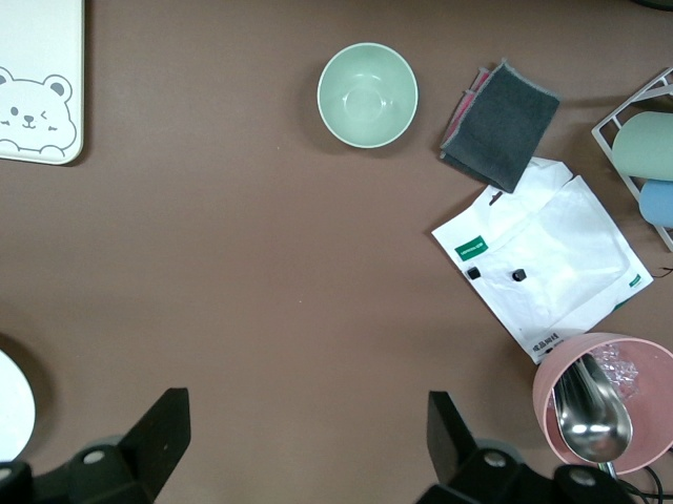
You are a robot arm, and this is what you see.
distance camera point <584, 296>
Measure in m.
0.588m

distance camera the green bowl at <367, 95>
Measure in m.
0.522m

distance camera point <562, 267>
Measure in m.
0.579m

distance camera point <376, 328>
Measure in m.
0.591m

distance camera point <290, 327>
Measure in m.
0.586m

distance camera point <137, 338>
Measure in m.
0.579m

